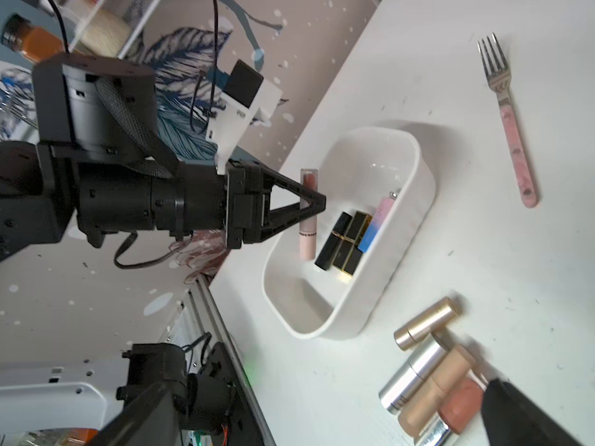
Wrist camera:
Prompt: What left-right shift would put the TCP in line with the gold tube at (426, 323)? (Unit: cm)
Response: right: 9.0 cm

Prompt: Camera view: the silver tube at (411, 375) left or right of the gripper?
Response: right

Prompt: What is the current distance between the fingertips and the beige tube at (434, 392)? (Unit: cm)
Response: 21.5 cm

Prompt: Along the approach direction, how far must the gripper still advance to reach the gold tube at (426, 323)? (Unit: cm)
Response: 16.5 cm

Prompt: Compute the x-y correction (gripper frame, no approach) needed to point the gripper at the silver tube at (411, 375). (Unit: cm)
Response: right: 7.2 cm, down: 16.0 cm

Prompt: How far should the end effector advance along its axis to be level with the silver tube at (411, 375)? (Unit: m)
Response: 0.135 m

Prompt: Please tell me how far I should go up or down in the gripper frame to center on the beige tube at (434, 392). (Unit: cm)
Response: down: 15.7 cm

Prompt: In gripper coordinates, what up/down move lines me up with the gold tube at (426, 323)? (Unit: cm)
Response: down: 13.0 cm

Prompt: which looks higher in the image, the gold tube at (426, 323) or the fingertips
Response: the gold tube at (426, 323)

